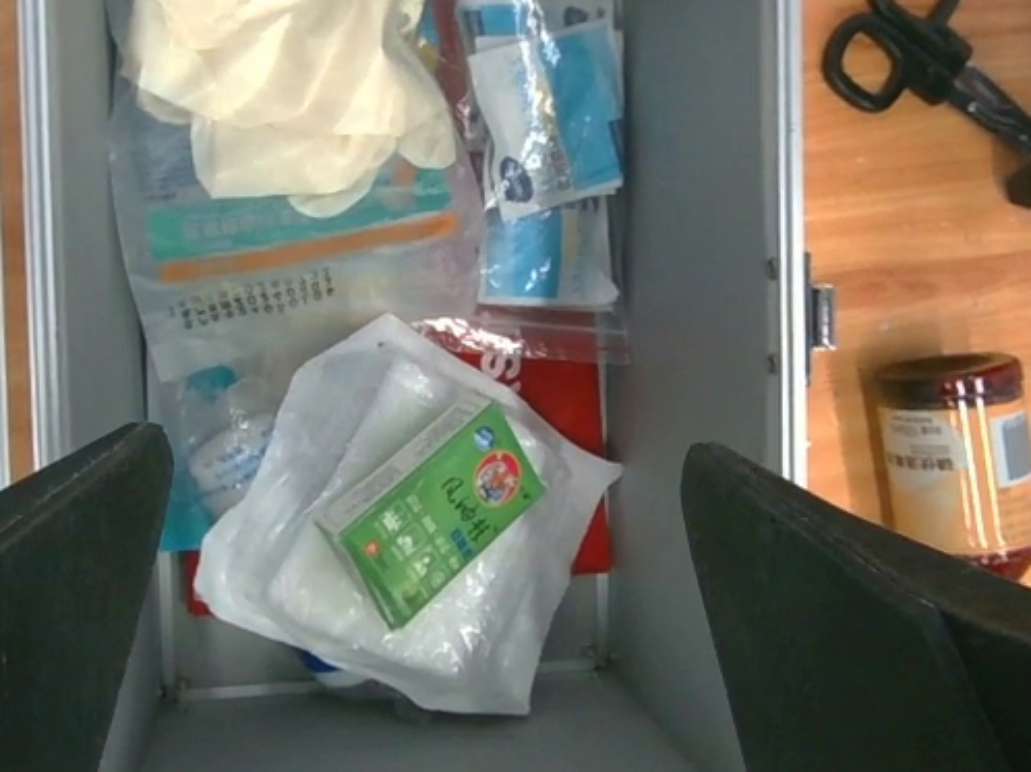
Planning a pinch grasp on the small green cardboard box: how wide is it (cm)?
3.5 centimetres.
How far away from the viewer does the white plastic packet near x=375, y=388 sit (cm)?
25.1 centimetres.
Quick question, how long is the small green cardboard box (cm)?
5.5 centimetres.
